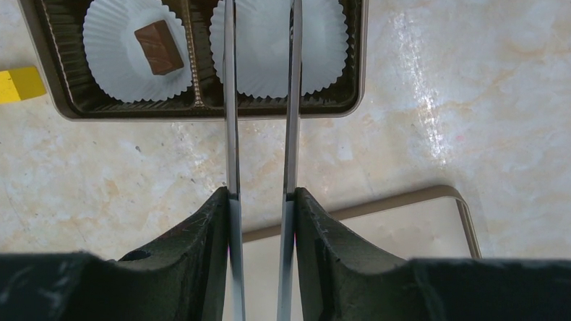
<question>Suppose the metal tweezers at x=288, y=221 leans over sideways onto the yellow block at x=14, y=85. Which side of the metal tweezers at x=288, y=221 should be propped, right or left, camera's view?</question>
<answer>left</answer>
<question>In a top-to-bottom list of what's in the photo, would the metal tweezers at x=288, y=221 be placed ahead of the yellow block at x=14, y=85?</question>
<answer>no</answer>
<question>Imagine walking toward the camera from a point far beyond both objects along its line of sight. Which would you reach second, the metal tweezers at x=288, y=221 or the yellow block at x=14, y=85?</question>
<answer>the metal tweezers</answer>
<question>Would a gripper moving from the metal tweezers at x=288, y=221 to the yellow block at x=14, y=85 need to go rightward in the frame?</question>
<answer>no</answer>
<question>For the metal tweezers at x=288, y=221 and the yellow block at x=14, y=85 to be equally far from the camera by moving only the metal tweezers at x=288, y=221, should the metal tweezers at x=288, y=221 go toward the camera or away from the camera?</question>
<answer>away from the camera</answer>
